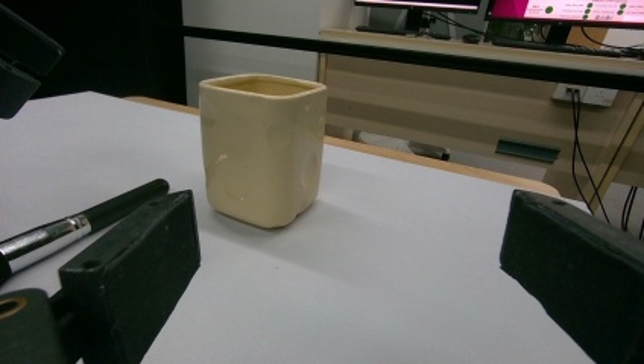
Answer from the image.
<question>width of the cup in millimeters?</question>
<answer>94 mm</answer>
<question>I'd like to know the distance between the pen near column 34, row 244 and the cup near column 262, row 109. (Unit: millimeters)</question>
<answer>172 mm</answer>
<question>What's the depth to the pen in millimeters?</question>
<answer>212 mm</answer>
